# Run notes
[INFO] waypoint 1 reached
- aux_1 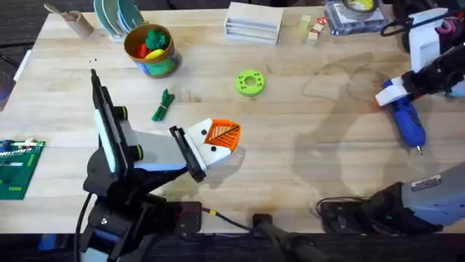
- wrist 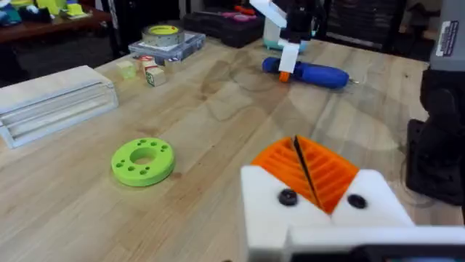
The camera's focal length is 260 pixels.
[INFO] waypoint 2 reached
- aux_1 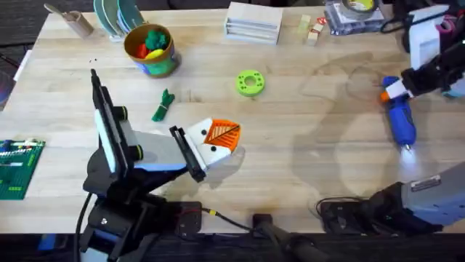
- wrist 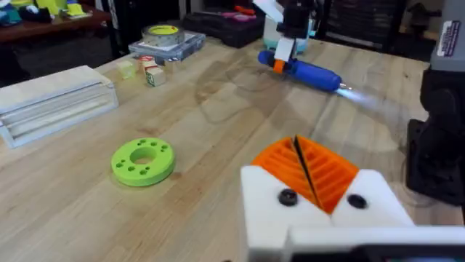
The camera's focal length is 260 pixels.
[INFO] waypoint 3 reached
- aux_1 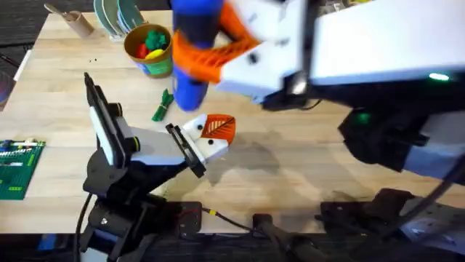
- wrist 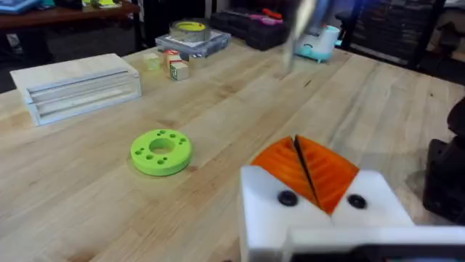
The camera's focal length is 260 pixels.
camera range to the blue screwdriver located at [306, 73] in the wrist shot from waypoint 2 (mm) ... 618
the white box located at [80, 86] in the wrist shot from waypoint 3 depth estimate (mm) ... 475
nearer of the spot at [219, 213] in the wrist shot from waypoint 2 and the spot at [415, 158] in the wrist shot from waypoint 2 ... spot at [219, 213] in the wrist shot from waypoint 2
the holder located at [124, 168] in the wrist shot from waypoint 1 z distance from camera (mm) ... 368
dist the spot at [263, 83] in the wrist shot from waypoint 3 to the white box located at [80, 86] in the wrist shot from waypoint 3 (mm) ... 391
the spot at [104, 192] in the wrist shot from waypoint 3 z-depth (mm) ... 344
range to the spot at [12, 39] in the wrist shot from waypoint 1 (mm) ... 1145
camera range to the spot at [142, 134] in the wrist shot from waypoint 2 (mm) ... 458
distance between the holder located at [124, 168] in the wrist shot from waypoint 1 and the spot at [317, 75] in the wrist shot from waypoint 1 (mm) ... 464
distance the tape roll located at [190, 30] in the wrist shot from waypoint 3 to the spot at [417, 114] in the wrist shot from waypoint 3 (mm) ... 584
